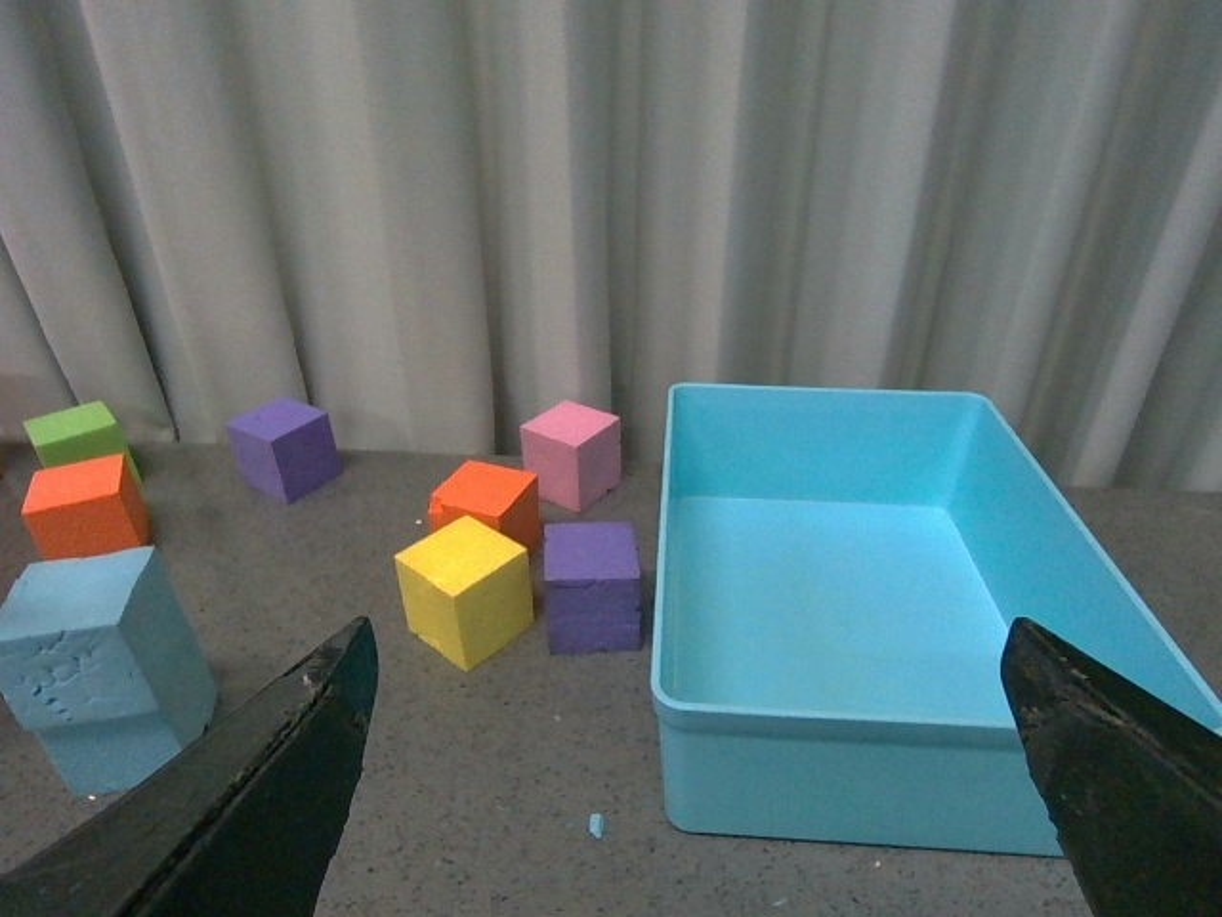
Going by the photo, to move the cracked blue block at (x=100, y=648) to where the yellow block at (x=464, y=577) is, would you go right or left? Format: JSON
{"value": "right"}
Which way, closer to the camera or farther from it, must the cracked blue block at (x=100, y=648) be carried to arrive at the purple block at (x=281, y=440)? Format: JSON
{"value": "farther"}
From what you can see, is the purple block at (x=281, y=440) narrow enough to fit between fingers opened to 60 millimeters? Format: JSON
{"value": false}
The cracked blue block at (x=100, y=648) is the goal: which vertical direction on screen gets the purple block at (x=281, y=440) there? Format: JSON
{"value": "down"}
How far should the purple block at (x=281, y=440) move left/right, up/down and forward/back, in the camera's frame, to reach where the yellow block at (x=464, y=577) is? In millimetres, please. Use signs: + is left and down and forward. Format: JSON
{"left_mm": -183, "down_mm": 88, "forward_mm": -170}
